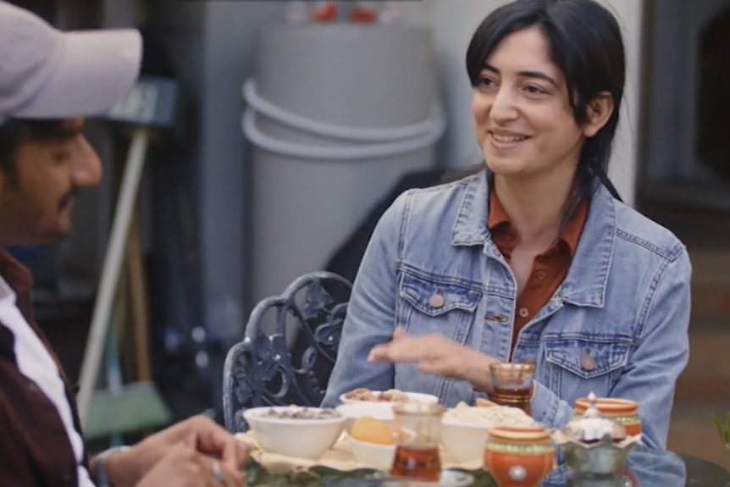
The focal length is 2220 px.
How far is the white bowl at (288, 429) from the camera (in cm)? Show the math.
Edges: (242, 414), (346, 420)
Actual size ≈ 15.9 cm
Size in pixels = √((346 - 242)² + (420 - 414)²) = 104 px
Depth = focal length × actual size / size in pixels = 2220 × 15.9 / 104 = 339.4 cm
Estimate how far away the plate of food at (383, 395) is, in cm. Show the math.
Edges: (340, 396), (436, 397)
Actual size ≈ 16.4 cm
Size in pixels = √((436 - 340)² + (397 - 396)²) = 96 px
Depth = focal length × actual size / size in pixels = 2220 × 16.4 / 96 = 379.2 cm
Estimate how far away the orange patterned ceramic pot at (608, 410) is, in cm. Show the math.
Edges: (574, 401), (641, 425)
Actual size ≈ 11.2 cm
Size in pixels = √((641 - 574)² + (425 - 401)²) = 71 px
Depth = focal length × actual size / size in pixels = 2220 × 11.2 / 71 = 350.2 cm
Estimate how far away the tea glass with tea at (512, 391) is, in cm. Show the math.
Edges: (528, 363), (528, 415)
Actual size ≈ 8.4 cm
Size in pixels = 415 - 363 = 52 px
Depth = focal length × actual size / size in pixels = 2220 × 8.4 / 52 = 358.6 cm
